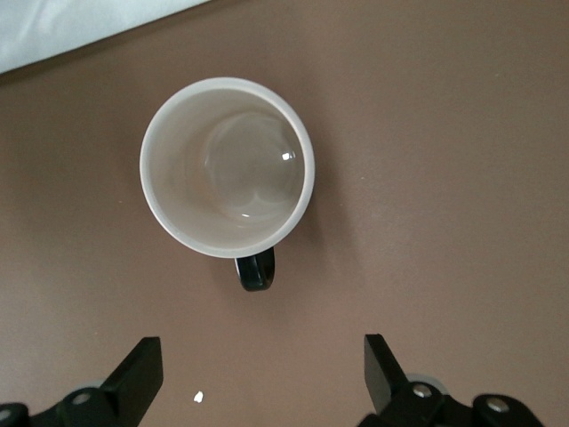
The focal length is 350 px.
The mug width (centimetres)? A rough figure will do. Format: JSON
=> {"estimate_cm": 10}
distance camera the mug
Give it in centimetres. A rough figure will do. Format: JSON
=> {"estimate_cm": 27}
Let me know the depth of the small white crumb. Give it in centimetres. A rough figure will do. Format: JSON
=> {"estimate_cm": 30}
